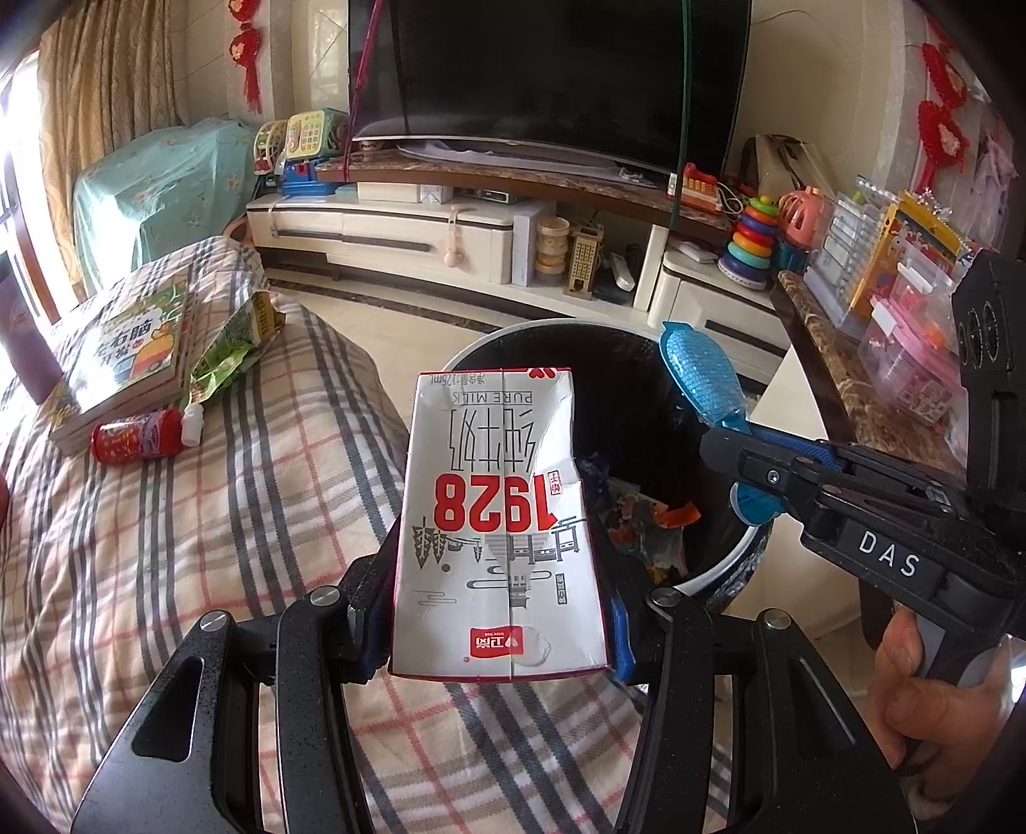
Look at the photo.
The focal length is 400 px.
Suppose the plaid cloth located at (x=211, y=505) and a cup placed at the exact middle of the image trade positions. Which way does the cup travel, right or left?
left
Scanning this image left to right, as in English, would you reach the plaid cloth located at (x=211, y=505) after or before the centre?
before
